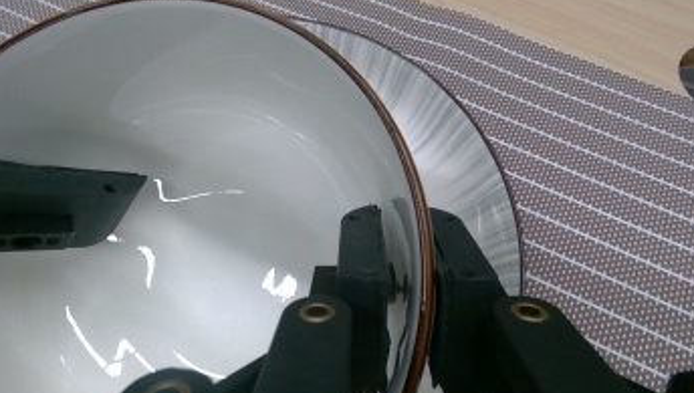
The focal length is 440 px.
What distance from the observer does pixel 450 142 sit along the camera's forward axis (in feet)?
0.52

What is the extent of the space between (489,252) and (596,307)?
0.05 m

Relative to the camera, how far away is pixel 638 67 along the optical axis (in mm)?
205

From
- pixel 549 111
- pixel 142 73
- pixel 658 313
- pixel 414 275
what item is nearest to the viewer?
pixel 414 275

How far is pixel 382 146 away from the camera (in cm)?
8.7

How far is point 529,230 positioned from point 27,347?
166 mm

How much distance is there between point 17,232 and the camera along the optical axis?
0.278 ft

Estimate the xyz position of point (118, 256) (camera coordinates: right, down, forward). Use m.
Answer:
(-0.070, 0.019, 0.135)

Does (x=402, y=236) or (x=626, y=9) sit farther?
(x=626, y=9)

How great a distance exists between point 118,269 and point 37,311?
23mm

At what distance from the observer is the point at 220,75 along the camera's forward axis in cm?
10.1

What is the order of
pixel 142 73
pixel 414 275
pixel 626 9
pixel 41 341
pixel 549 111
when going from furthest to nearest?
pixel 626 9, pixel 549 111, pixel 41 341, pixel 142 73, pixel 414 275

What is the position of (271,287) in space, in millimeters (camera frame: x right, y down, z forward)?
(-23, 28, 135)

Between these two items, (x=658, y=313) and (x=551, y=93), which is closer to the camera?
(x=658, y=313)

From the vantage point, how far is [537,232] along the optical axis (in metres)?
0.17

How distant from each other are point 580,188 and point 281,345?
157 millimetres

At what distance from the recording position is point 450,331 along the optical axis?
7.1 cm

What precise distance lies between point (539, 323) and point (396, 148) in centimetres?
3.9

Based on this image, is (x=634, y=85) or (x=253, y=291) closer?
(x=253, y=291)

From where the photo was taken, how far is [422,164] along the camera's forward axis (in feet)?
0.55

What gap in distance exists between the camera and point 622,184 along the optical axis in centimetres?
17.5

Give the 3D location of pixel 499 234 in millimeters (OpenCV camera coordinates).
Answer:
(48, 12, 137)

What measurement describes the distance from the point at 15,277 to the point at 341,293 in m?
0.10
